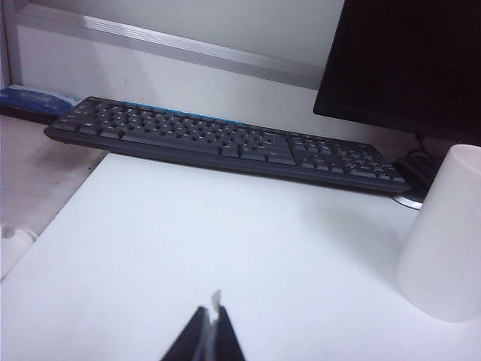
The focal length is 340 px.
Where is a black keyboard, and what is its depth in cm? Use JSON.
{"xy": [219, 139], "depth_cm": 42.8}
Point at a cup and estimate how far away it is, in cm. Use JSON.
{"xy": [444, 234], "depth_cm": 24.9}
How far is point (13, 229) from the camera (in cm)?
27.3
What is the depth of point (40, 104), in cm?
50.6
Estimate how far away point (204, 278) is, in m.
0.26
